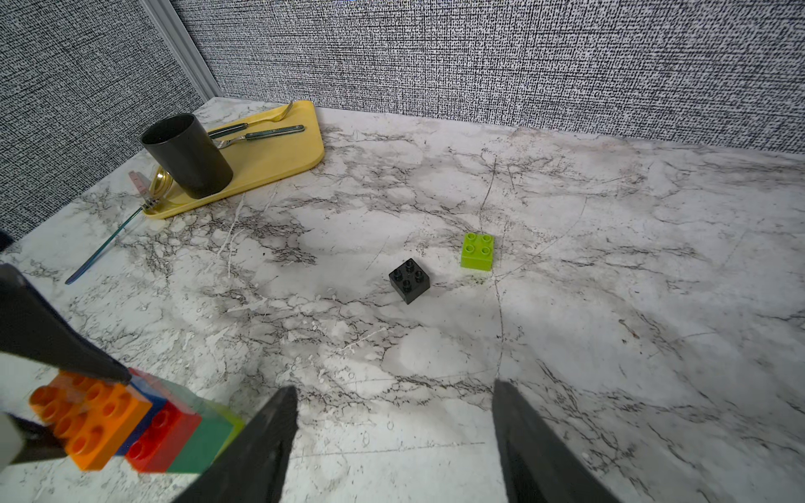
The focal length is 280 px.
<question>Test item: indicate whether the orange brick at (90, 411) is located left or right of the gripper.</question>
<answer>Left</answer>
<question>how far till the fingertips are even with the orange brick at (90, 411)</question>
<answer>2.5 cm</answer>
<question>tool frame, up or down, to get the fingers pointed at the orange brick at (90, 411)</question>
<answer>Down</answer>
